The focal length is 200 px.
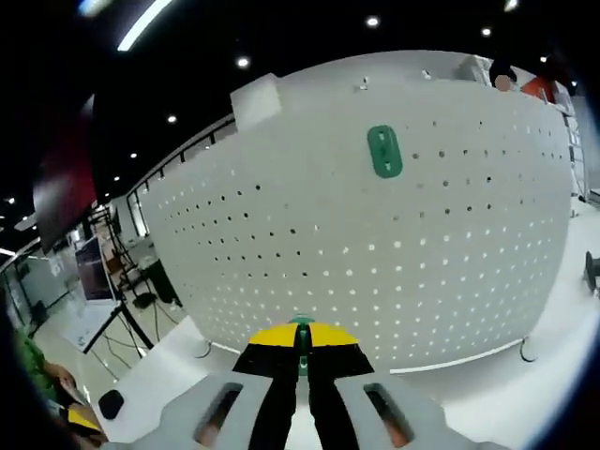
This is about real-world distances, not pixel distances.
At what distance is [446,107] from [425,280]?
0.17 meters

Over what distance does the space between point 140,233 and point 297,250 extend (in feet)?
21.25

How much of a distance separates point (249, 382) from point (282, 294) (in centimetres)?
19.1

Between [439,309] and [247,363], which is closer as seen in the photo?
[247,363]

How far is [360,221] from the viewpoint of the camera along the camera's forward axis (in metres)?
0.18

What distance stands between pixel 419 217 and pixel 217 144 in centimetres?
22.1

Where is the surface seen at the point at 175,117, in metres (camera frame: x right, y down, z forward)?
(-2.116, -1.900, 2.387)

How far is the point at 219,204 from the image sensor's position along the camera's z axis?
22.2cm

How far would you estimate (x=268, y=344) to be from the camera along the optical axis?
0.08m

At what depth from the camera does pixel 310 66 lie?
6.737 feet

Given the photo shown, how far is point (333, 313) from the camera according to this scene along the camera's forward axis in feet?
0.74

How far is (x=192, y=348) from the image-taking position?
0.38 meters

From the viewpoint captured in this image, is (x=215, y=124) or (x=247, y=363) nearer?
(x=247, y=363)

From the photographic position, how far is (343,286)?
0.21m

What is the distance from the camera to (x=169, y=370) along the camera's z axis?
29.6 centimetres

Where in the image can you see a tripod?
[122,319]

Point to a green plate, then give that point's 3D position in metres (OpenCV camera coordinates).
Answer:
[384, 150], at (0.068, -0.068, 0.146)

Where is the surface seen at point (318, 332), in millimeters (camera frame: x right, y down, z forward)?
(8, 52, 93)

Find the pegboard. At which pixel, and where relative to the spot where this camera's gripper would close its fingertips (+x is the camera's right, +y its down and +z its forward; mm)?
(450, 244), offset (130, -43, 24)

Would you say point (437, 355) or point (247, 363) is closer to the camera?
point (247, 363)
